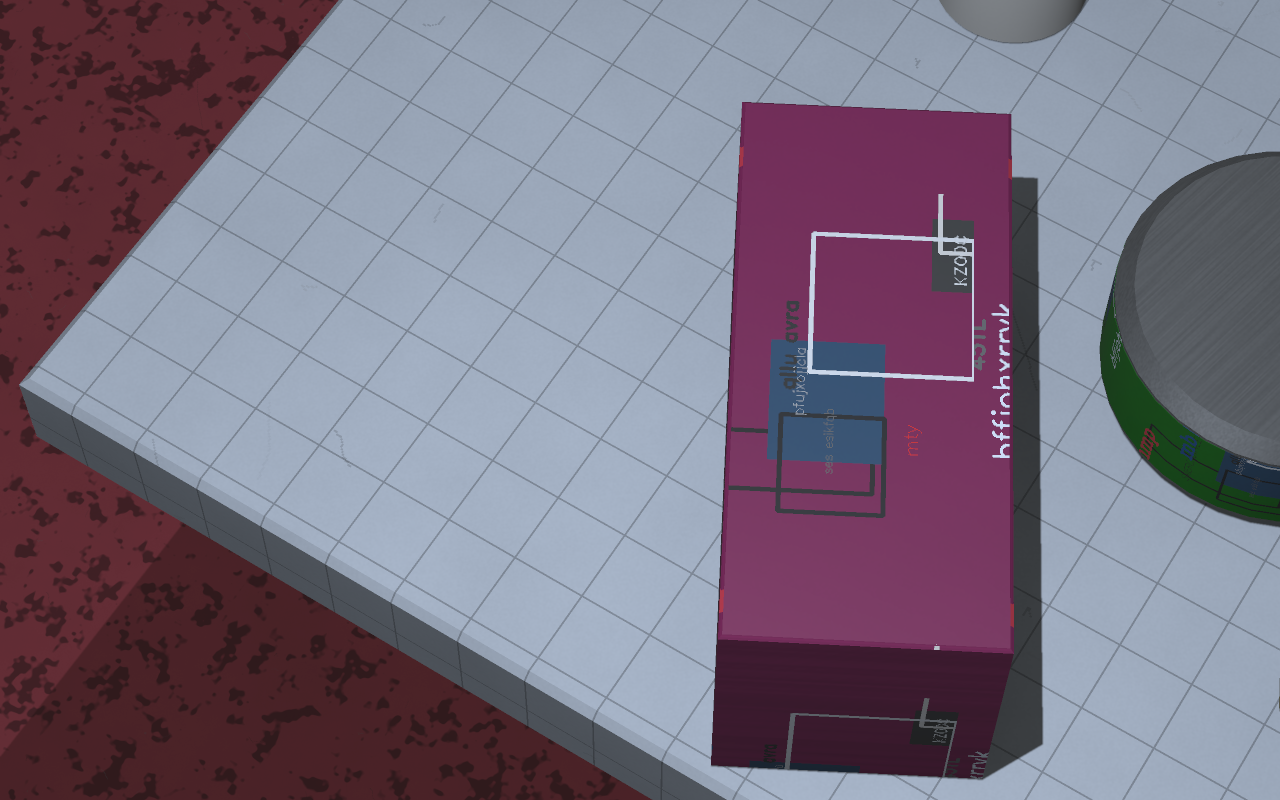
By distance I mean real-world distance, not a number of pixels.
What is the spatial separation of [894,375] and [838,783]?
95mm

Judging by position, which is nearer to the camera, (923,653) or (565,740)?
(923,653)

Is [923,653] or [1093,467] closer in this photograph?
[923,653]

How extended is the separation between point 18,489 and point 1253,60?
109.9 cm

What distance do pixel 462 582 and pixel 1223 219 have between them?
0.640ft

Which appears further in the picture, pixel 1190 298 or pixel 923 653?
pixel 1190 298

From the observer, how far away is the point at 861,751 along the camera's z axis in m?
0.695

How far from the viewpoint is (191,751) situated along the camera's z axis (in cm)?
169.3

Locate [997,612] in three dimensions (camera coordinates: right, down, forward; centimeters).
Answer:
(7.3, 4.4, 65.0)

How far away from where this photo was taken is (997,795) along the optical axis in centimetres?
70.4

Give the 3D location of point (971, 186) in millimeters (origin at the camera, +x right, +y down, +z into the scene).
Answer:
(73, -47, 700)

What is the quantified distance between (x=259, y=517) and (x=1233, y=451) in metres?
0.224

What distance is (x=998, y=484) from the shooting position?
2.179 ft

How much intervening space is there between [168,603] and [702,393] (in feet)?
3.363

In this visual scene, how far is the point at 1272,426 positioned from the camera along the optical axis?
70.9cm

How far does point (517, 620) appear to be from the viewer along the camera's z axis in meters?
0.724

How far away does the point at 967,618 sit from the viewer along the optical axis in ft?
2.130

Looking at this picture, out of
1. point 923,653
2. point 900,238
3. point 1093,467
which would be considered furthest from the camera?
point 1093,467

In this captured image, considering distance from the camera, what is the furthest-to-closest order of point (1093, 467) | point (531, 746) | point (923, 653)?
point (531, 746) > point (1093, 467) > point (923, 653)

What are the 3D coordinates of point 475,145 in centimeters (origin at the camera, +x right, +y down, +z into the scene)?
(-4.1, -6.3, 78.7)

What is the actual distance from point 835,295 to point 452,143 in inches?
5.54

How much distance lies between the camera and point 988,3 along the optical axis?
0.789 m

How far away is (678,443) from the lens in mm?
747
